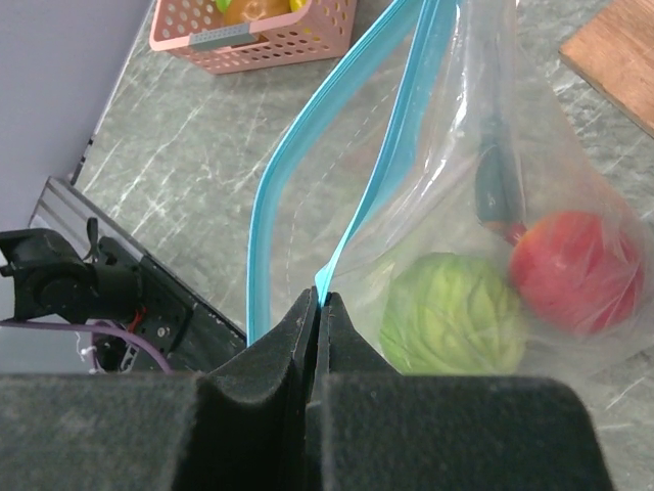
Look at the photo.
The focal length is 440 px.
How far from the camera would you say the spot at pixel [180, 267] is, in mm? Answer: 513 millimeters
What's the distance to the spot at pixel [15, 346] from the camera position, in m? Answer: 0.664 meters
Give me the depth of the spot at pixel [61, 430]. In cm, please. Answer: 3.1 centimeters
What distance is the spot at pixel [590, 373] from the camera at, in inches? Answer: 11.3 inches
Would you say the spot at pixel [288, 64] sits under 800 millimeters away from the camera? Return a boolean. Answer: true
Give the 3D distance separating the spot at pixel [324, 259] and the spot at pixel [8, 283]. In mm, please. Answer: 282 millimeters
